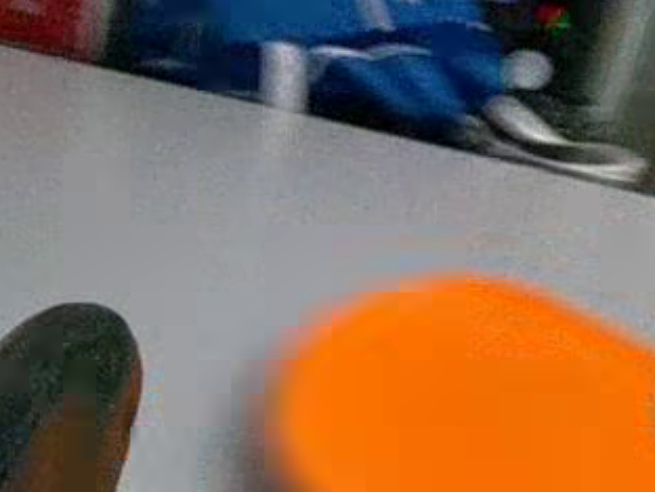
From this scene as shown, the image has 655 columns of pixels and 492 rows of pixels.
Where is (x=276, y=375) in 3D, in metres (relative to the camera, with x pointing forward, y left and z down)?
(0.298, 0.018, 0.046)

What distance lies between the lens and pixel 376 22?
87.2cm

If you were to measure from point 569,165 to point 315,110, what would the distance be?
254 millimetres

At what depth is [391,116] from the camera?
84.3 cm

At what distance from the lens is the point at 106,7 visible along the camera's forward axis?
83.1 centimetres

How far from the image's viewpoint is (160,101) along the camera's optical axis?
68.0 cm

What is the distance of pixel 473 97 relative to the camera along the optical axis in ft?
2.96

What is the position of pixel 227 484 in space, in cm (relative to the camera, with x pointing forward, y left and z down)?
(23.0, 2.8, 6.6)

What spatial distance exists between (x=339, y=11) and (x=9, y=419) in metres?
0.82

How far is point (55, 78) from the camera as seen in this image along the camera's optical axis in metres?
0.73

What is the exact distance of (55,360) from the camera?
78 mm

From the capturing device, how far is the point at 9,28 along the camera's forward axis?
863 mm

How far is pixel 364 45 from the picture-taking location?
2.837ft

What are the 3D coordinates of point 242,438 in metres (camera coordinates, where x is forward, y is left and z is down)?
(0.254, 0.026, 0.058)
